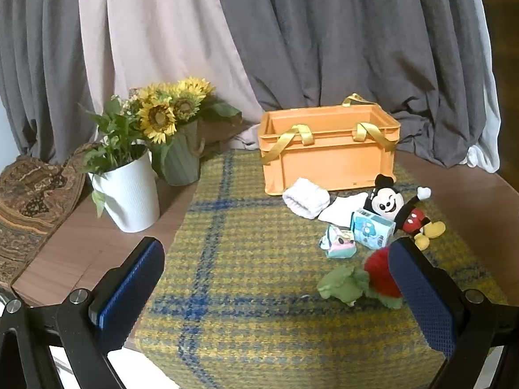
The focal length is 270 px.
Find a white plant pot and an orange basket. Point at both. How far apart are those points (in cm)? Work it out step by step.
White plant pot: at (128, 189), depth: about 46.7 cm
Orange basket: at (342, 147), depth: about 53.3 cm
Difference across the image: about 42.3 cm
Depth difference = 53.3 - 46.7 = 6.6 cm
Total distance = sqrt(difference across the image^2 + depth difference^2) = sqrt(42.3^2 + 6.6^2) = 42.8 cm
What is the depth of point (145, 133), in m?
0.54
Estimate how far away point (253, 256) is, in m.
0.42
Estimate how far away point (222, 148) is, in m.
0.85
